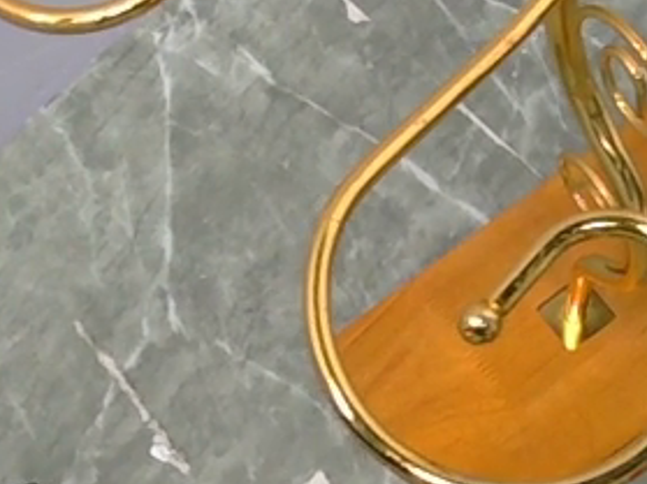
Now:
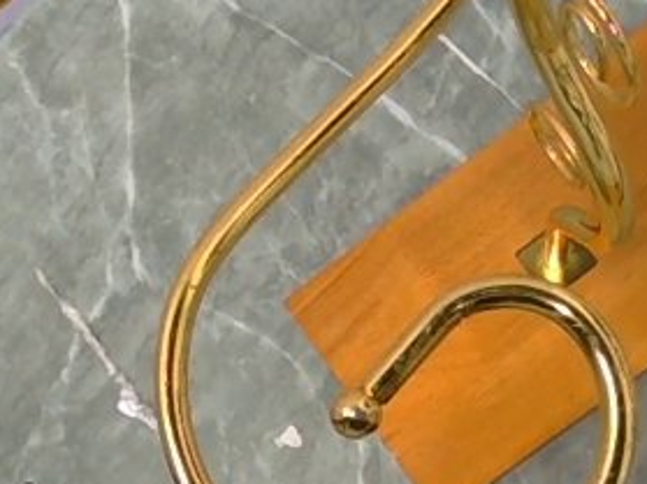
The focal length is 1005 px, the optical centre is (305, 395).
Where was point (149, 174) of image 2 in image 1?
[186, 233]
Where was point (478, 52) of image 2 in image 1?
[500, 124]
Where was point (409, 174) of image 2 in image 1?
[434, 236]
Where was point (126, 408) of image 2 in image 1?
[158, 453]
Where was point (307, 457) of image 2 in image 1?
out of view
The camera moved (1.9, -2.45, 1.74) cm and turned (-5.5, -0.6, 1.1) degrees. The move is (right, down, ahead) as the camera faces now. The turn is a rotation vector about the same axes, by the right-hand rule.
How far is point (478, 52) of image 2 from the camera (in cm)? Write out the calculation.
Same point in image 1: (500, 124)
Lens distortion: small
With the camera's turn undone = (500, 124) rotated by (5.5, 0.6, -1.1) degrees = (511, 13)
Shift in y = 13 - 52 = -39 px
Pixels from centre = 13 - 395 = -382 px
Depth = (focal length * move down - pixels from centre * move ahead) / shift = (1005 * (-2.45) - (-382) * 1.74) / (-39) = (-2462.25 - (-664.68)) / (-39) = -1797.57 / (-39) = 46.1 cm
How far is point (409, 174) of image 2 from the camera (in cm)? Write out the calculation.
Same point in image 1: (434, 236)
Lens distortion: small
With the camera's turn undone = (434, 236) rotated by (5.5, 0.6, -1.1) degrees = (443, 132)
Shift in y = 132 - 174 = -42 px
Pixels from centre = 132 - 395 = -263 px
Depth = (focal length * move down - pixels from centre * move ahead) / shift = (1005 * (-2.45) - (-263) * 1.74) / (-42) = (-2462.25 - (-457.62)) / (-42) = -2004.63 / (-42) = 47.7 cm
